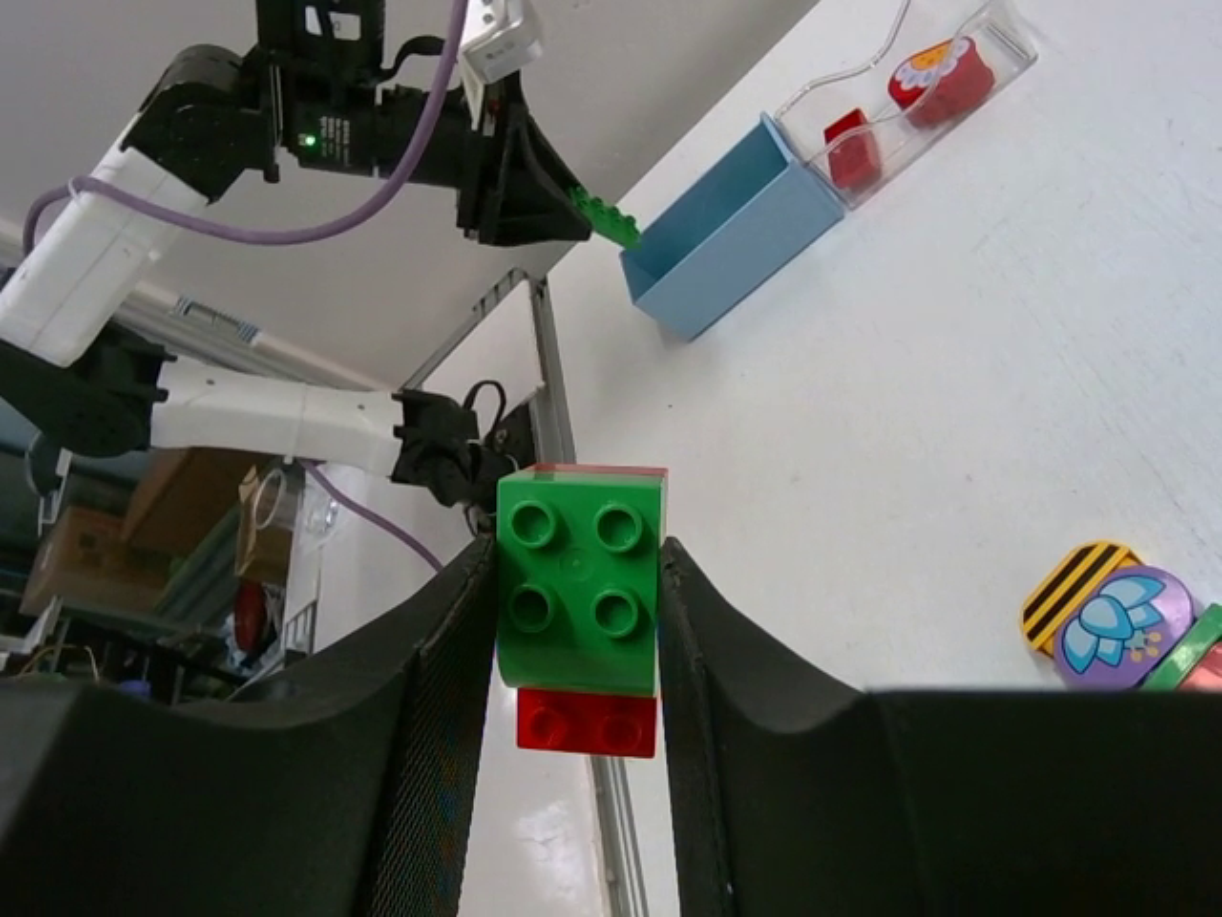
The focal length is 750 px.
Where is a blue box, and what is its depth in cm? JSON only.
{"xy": [757, 209], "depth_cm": 56.4}
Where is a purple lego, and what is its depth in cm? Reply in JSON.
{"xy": [1131, 621], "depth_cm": 32.8}
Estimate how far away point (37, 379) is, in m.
0.526
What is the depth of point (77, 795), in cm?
3.6
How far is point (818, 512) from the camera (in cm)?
50.6
